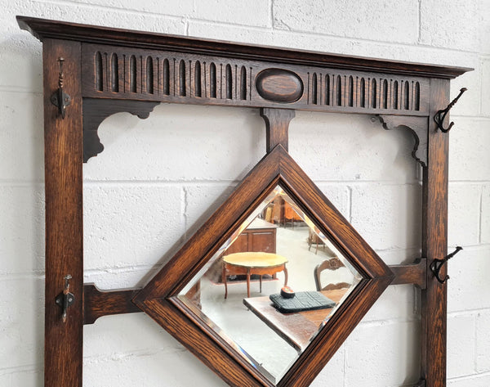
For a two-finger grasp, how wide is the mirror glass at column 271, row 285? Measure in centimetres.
30.0 cm or so.
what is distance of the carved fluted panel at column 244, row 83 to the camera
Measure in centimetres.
It's about 147.3 cm away.
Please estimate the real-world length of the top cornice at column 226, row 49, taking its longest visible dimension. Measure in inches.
About 37.8 in.
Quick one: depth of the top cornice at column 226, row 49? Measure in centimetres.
Somewhere near 143.5 cm.
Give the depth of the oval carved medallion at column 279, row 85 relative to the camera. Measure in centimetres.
The camera is 149.2 cm from the oval carved medallion at column 279, row 85.
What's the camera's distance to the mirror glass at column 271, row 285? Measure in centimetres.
Estimated at 152.6 cm.
